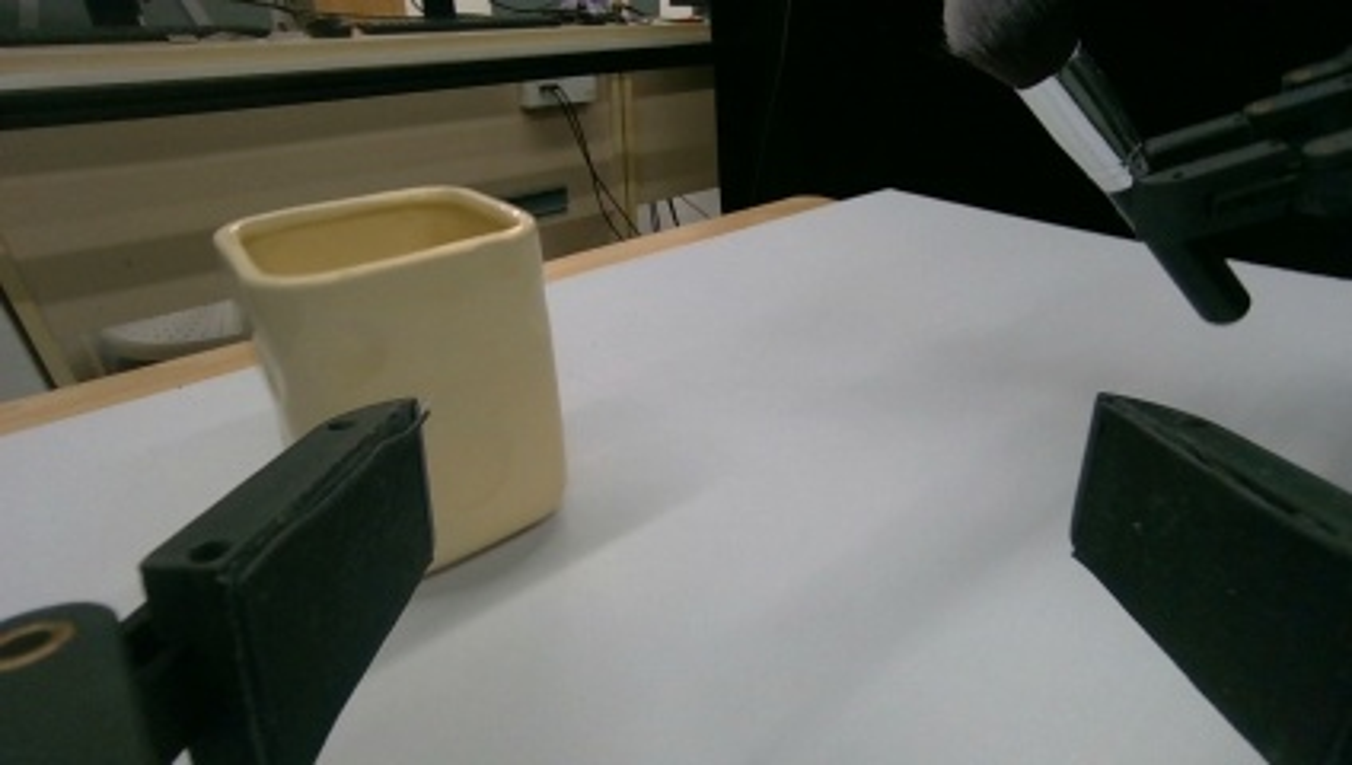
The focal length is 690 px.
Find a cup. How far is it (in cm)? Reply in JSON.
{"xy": [387, 278], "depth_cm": 18.2}
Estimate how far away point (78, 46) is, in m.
1.12
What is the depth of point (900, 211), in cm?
61.0
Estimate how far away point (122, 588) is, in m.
0.23
